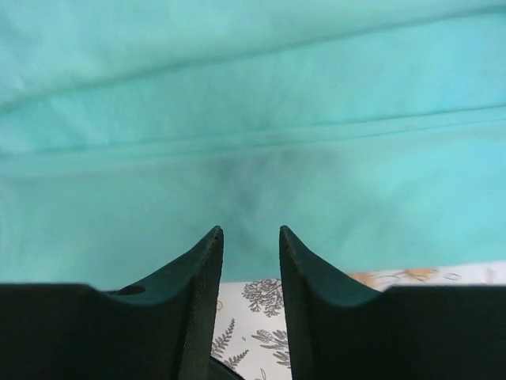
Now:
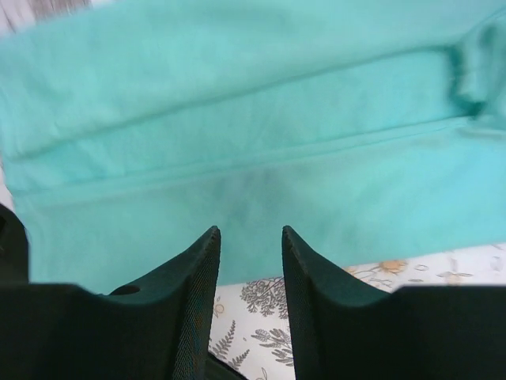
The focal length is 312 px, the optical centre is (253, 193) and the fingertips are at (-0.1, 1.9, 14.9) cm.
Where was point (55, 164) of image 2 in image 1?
[23, 126]
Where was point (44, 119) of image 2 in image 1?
[5, 66]
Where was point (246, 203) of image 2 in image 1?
[257, 189]
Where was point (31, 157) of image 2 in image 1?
out of view
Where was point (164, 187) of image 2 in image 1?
[157, 164]
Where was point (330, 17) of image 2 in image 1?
out of view
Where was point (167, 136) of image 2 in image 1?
[163, 100]
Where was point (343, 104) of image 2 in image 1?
[387, 76]
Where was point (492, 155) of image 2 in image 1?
out of view
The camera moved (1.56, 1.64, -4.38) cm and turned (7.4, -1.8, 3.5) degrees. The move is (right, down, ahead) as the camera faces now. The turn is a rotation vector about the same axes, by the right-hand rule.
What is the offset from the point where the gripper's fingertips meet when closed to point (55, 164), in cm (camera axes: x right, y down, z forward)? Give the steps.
In image 1: (23, 126)
Lens distortion: small
With the camera's turn undone = (23, 126) rotated by (-7.4, 1.8, -3.5) degrees = (39, 181)
Parallax in y = 181 - 164 = 17 px
Pixels from centre = 181 - 193 = -12 px
Depth = (focal length × move down - pixels from centre × move ahead) / parallax = (312 × 1.64 - (-12) × (-4.38)) / 17 = (511.68 - 52.56) / 17 = 459.12 / 17 = 27.0 cm
Right of the camera ≈ -17.3 cm
Down from the camera ≈ -2.6 cm
From the fingertips = (right, down, depth) - fingertips = (-17.3, -2.6, 27.0) - (-0.1, 1.9, 14.9) = (-17.2, -4.5, 12.1) cm
Between the fingers? no
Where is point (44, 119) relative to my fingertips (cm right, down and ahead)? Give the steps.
In image 1: (5, 66)
Lens distortion: small
With the camera's turn undone = (5, 66) rotated by (-7.4, 1.8, -3.5) degrees = (24, 127)
Parallax in x = 24 - 44 = -20 px
Pixels from centre = 24 - 253 = -229 px
Depth = (focal length × move right - pixels from centre × move ahead) / parallax = (312 × 1.56 - (-229) × (-4.38)) / (-20) = (486.72 - 1003.02) / (-20) = -516.3 / (-20) = 25.8 cm
Right of the camera ≈ -17.5 cm
Down from the camera ≈ -6.2 cm
From the fingertips = (right, down, depth) - fingertips = (-17.5, -6.2, 25.8) - (-0.1, 1.9, 14.9) = (-17.4, -8.1, 10.9) cm
Between the fingers? no
